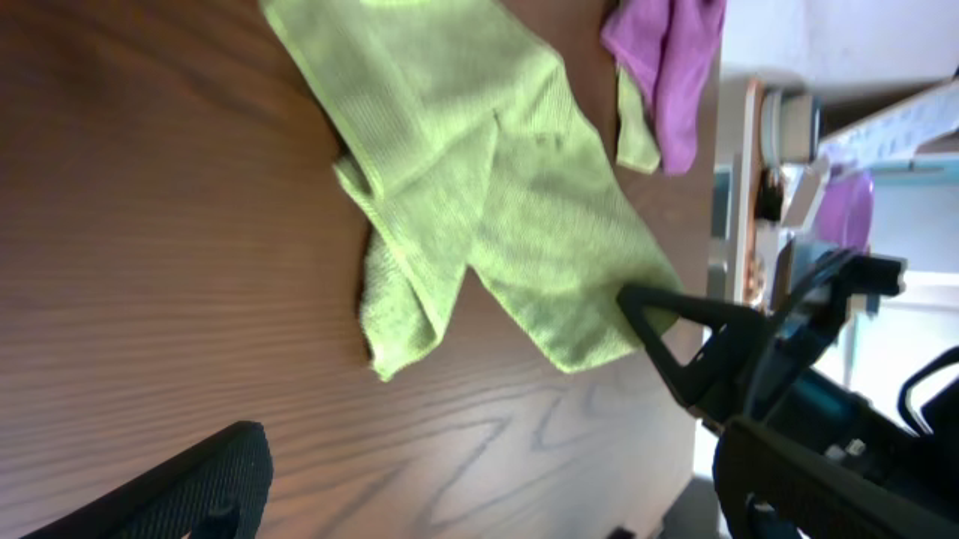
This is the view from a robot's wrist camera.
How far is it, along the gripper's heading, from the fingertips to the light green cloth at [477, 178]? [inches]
The light green cloth at [477, 178] is 7.9 inches ahead.

